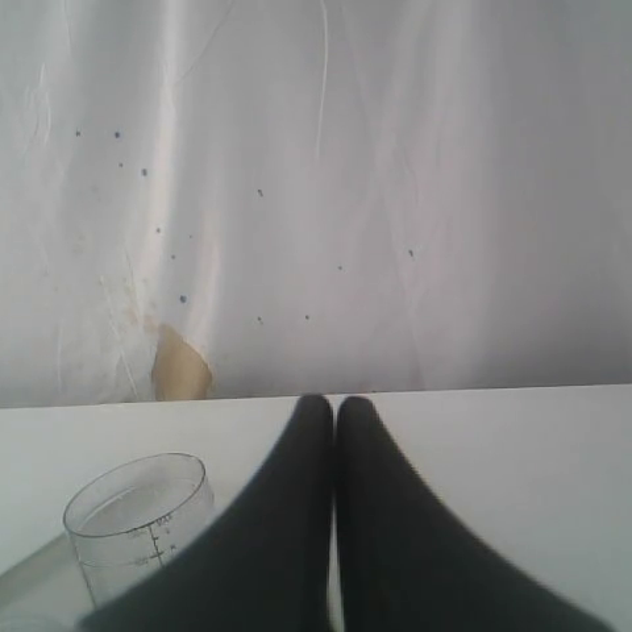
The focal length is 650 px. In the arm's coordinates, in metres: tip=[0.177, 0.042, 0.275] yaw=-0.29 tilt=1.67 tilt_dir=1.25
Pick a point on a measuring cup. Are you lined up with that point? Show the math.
Measuring cup: at (140, 537)
Where the gripper would land, going straight down: below the picture
Gap right in the picture ≈ -0.155 m
Gap up in the picture ≈ 0.255 m
Picture right, in the arm's axes = (cos(yaw), sin(yaw)) = (cos(-0.29), sin(-0.29)) = (0.958, -0.286)
Picture up, in the arm's axes = (-sin(yaw), cos(yaw)) = (0.286, 0.958)
Move = gap right × picture right + gap up × picture up = -0.155 × (0.958, -0.286) + 0.255 × (0.286, 0.958) = (-0.076, 0.289) m
Target = tip + move = (0.177, 0.042) + (-0.076, 0.289) = (0.101, 0.331) m
Distance to move = √((-0.076)² + 0.289²) = 0.299 m
Lined up (within 0.02 m)? 0.299 ≥ 0.02, so no
